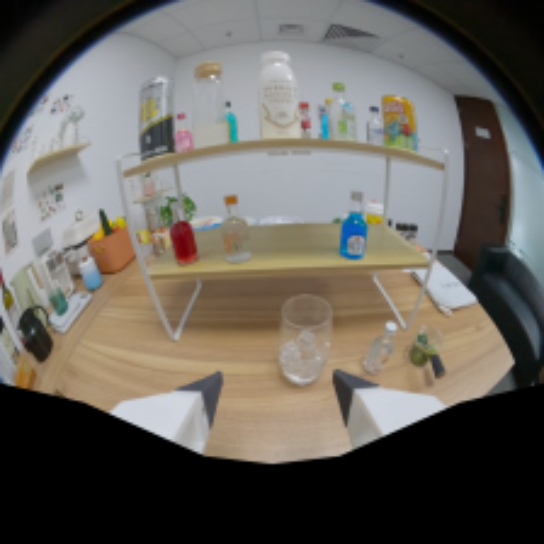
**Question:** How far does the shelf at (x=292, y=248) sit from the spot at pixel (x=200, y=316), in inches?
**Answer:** Around 10.2 in.

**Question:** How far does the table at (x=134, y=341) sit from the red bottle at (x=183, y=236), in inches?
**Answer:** Around 10.9 in.

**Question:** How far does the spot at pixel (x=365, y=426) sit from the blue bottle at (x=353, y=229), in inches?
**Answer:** Around 10.2 in.

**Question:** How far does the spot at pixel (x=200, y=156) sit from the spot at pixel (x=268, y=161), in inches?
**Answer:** Around 72.5 in.

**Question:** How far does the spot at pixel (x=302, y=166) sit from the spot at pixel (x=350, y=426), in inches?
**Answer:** Around 81.8 in.

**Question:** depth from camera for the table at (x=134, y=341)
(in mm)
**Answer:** Around 375 mm.

